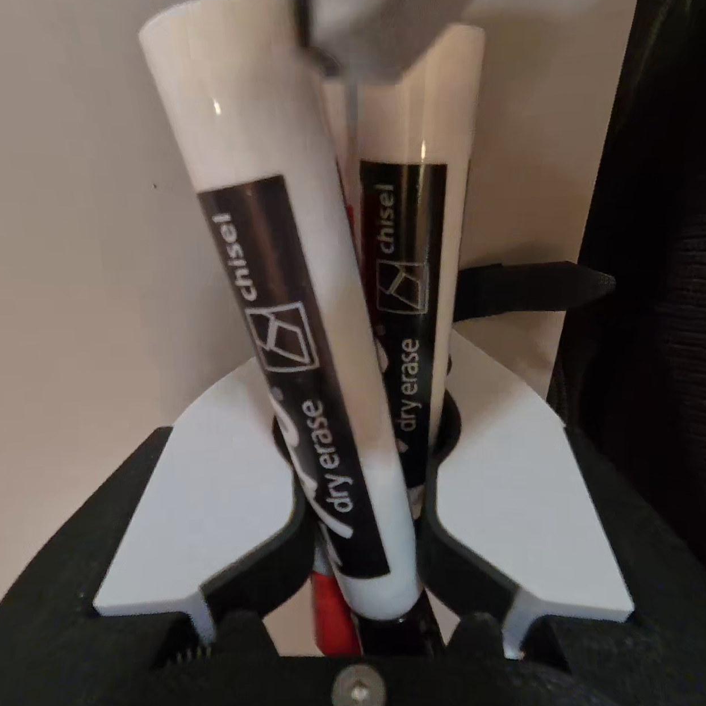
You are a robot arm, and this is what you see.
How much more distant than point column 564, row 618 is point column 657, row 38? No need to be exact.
7 inches

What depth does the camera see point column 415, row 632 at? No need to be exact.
3 inches

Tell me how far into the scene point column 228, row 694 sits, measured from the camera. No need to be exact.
2 inches

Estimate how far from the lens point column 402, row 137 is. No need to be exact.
3 inches

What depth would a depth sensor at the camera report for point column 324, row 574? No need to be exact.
4 inches

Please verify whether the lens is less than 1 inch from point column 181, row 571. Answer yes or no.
no

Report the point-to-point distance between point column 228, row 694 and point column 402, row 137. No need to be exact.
3 inches

